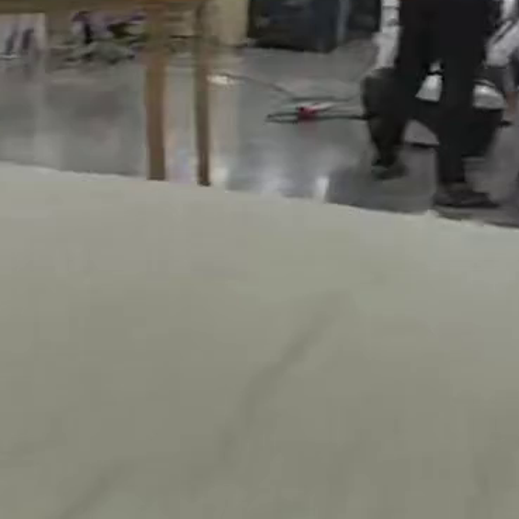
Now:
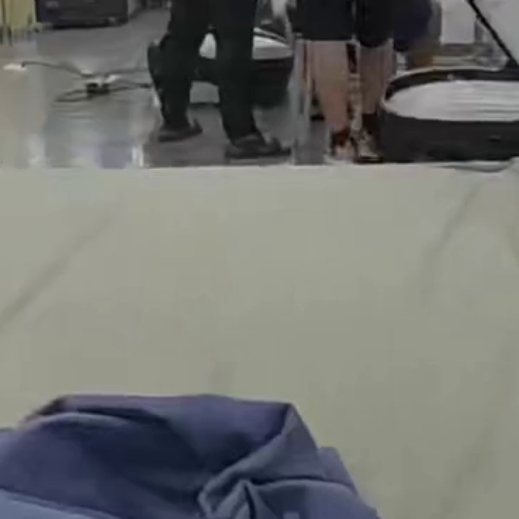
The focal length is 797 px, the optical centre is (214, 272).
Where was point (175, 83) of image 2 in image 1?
[389, 120]
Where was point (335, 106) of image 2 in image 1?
out of view
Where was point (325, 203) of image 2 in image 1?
out of view
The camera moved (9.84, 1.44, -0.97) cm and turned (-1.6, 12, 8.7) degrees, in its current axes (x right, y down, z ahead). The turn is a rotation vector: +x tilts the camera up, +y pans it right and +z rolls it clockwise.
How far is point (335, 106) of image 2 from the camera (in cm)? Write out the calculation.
Match in image 1: out of view, so can't triangulate
Depth ≈ 267.8 cm
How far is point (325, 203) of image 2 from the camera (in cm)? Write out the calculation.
Match in image 1: out of view, so can't triangulate
Depth ≈ 95.2 cm
